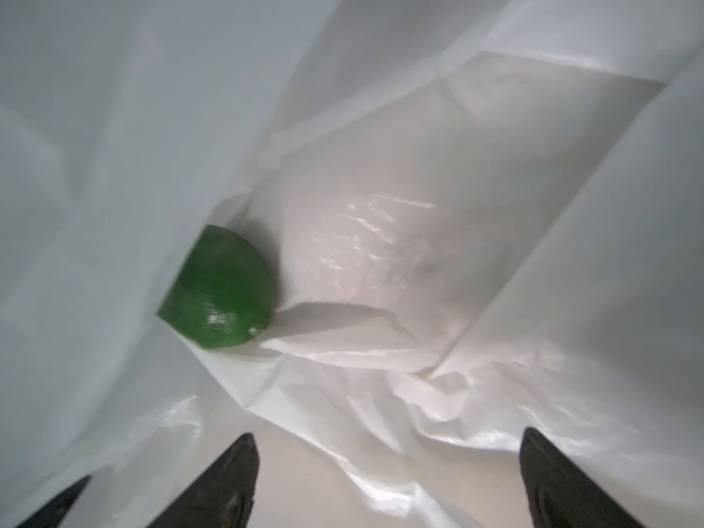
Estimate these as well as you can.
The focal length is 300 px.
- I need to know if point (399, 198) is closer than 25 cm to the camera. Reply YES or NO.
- YES
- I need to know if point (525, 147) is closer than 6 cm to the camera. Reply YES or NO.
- NO
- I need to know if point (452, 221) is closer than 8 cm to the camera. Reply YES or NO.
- NO
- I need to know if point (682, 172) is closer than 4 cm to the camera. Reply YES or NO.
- NO
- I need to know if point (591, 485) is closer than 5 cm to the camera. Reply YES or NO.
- NO
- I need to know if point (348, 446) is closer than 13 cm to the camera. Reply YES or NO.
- NO
